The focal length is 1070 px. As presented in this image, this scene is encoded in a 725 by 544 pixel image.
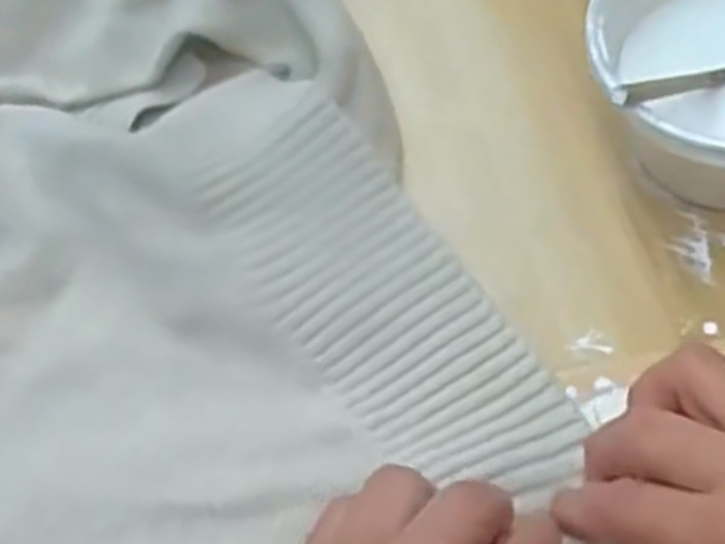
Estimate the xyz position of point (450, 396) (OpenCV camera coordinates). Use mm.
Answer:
(34, 46, 404)

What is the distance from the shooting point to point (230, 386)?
42.6 cm

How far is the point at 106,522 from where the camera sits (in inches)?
16.07

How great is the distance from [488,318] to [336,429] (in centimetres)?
7.1

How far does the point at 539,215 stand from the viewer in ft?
1.465

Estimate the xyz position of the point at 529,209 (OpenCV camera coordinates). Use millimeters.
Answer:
(71, -27, 448)

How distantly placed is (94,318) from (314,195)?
0.104m

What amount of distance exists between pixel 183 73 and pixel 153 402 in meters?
0.162

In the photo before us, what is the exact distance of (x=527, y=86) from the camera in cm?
48.5

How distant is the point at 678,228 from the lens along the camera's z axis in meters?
0.432

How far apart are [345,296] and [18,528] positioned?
0.142 meters

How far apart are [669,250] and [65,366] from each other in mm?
248

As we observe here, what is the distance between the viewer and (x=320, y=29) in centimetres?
44.2

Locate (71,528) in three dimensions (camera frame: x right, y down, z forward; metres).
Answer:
(-0.102, 0.090, 0.409)

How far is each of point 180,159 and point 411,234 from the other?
9.8 centimetres

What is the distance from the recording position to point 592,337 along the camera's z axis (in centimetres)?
41.0

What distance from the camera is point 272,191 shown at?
17.02 inches

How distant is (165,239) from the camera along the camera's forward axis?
439 millimetres
